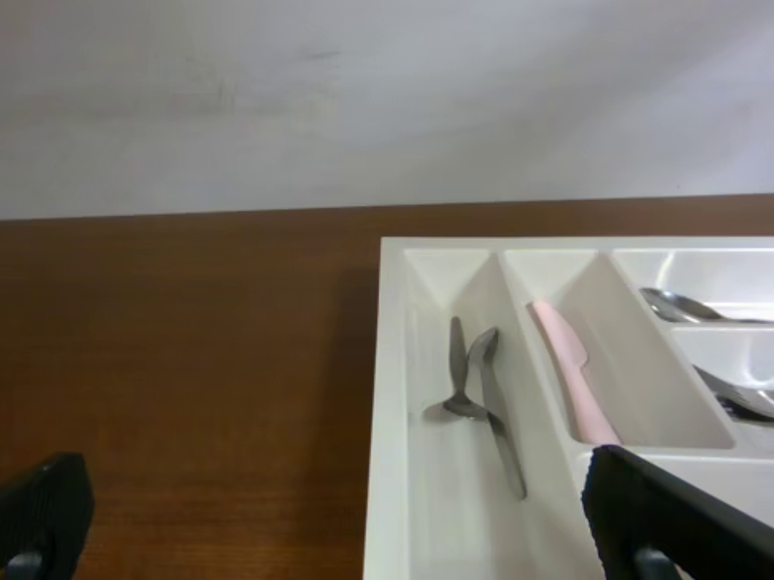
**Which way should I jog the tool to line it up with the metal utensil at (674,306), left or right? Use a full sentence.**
To reach the metal utensil at (674,306), the hand has to go right.

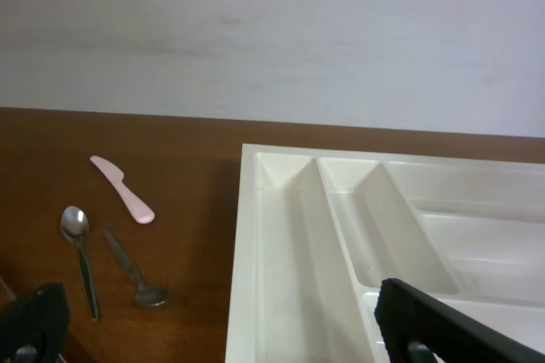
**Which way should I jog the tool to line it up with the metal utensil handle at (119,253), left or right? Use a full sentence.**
To reach the metal utensil handle at (119,253), the hand has to go left.

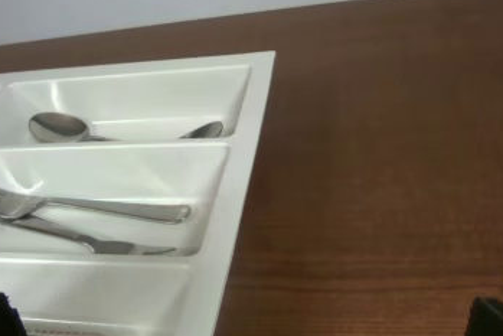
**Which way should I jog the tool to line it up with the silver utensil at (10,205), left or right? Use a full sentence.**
To reach the silver utensil at (10,205), the hand has to go left.

